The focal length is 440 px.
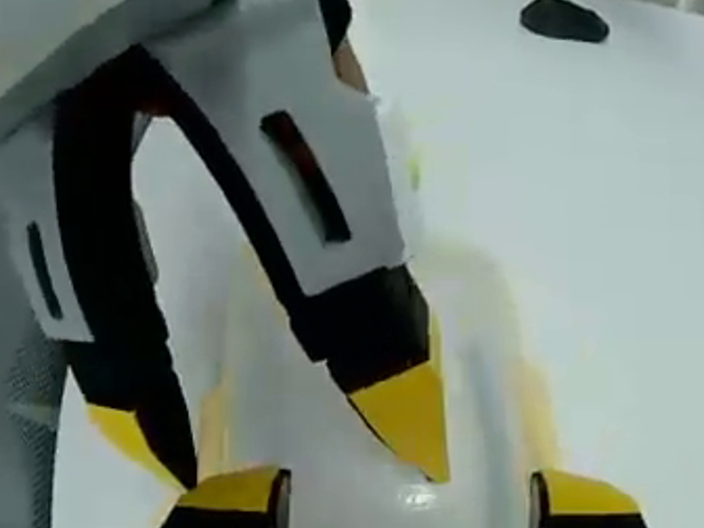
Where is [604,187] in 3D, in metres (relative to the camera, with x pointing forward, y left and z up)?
(0.272, -0.177, 0.054)

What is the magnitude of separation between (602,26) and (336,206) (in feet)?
1.547

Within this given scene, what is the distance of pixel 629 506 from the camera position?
0.071 metres

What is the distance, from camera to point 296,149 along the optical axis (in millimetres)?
79

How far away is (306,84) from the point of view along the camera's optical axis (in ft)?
0.236

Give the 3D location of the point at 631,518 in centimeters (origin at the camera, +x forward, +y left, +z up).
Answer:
(6.7, -5.6, -5.4)

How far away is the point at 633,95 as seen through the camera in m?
0.331

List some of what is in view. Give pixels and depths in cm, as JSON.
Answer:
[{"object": "yellow latch", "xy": [212, 426], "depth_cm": 21.5}, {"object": "black mouse", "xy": [566, 17], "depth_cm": 38.4}]

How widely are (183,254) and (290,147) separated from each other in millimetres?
225

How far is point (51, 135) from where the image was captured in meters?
0.082

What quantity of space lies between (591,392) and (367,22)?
426 millimetres

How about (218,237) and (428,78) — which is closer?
(218,237)

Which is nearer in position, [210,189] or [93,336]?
[93,336]

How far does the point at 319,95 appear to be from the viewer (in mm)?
73

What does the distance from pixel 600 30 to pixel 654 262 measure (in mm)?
303

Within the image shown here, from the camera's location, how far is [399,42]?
401mm

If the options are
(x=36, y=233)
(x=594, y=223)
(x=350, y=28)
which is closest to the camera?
(x=36, y=233)

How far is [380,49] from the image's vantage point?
1.302 feet
